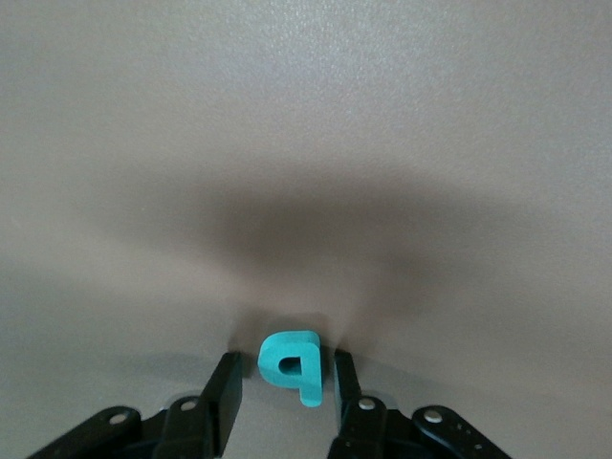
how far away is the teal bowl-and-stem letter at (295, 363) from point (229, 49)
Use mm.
It comes to 122 millimetres.

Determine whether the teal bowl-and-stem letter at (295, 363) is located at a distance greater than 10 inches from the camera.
no

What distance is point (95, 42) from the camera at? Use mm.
That's 125 millimetres.

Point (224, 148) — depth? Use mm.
That's 133 millimetres.

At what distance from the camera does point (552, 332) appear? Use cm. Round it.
Depth: 15 centimetres.

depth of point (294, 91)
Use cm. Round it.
I'd say 13 centimetres.

